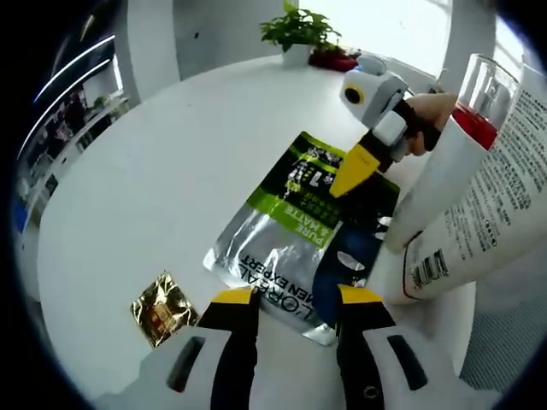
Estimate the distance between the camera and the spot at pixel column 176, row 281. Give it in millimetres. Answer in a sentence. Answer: The spot at pixel column 176, row 281 sits about 120 millimetres away.
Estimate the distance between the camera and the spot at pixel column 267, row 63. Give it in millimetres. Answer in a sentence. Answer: The spot at pixel column 267, row 63 sits about 746 millimetres away.
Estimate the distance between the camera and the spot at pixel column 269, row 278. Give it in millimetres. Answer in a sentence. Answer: The spot at pixel column 269, row 278 sits about 127 millimetres away.
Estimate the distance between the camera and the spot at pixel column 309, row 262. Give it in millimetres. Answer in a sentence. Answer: The spot at pixel column 309, row 262 sits about 134 millimetres away.
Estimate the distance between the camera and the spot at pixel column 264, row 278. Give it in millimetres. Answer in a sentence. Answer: The spot at pixel column 264, row 278 sits about 127 millimetres away.
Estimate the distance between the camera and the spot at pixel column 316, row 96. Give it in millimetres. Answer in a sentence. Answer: The spot at pixel column 316, row 96 sits about 362 millimetres away.
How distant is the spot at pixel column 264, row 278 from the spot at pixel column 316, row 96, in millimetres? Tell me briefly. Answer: Around 404 millimetres.
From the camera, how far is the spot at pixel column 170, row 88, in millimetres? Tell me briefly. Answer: Looks like 581 millimetres.
